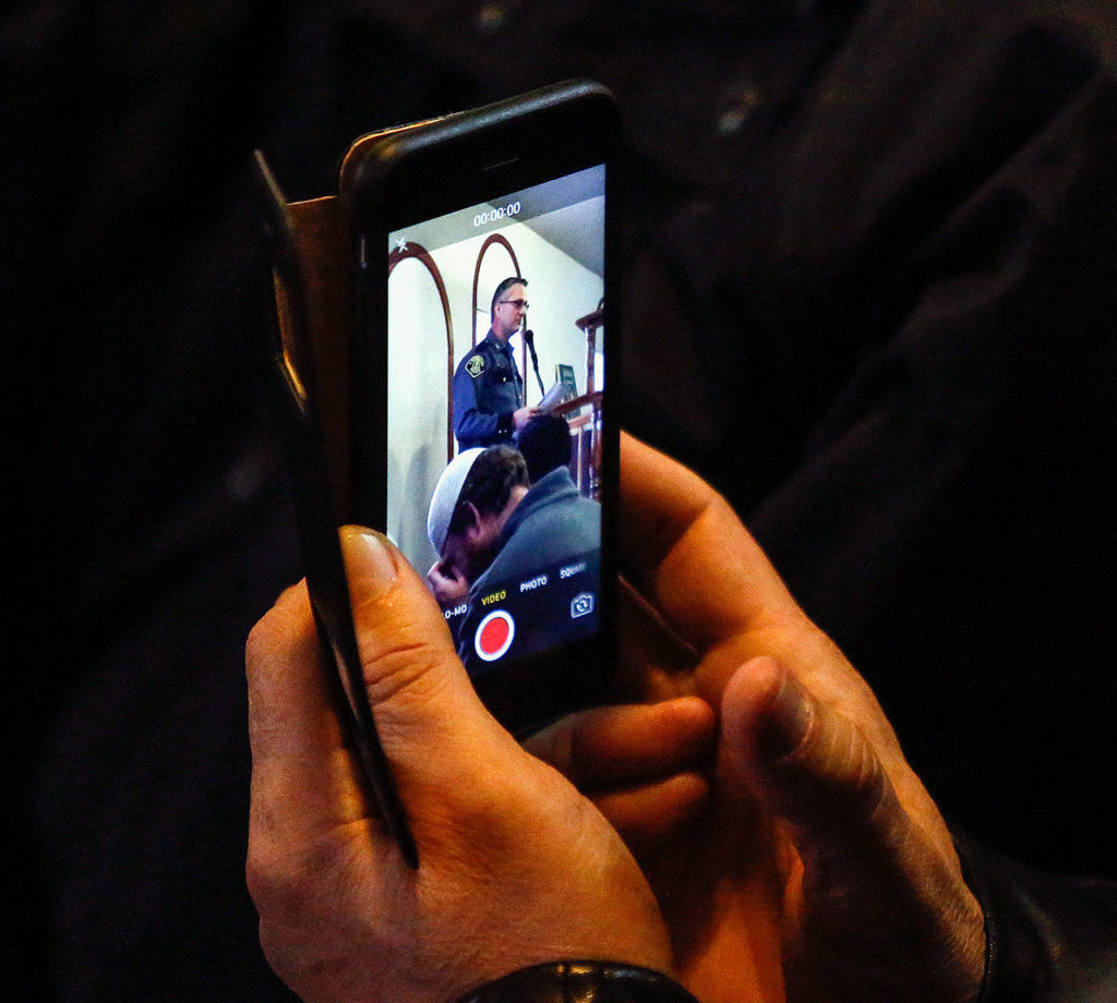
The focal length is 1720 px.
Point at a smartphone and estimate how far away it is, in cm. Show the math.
Pixel: (495, 381)
Edges: (472, 112), (521, 729)
Apparent size = √((521 - 472)² + (729 - 112)²) = 619 px
True size ≈ 14.6 cm
Depth = focal length · true size / apparent size = 1720 · 14.6 / 619 = 40.6 cm
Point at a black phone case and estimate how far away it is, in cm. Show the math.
Pixel: (322, 515)
Edges: (254, 157), (411, 861)
Apparent size = √((411 - 254)² + (861 - 157)²) = 721 px
True size ≈ 13.8 cm
Depth = focal length · true size / apparent size = 1720 · 13.8 / 721 = 32.9 cm
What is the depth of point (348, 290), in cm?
36.8
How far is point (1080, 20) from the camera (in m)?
0.484
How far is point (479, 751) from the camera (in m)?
0.349
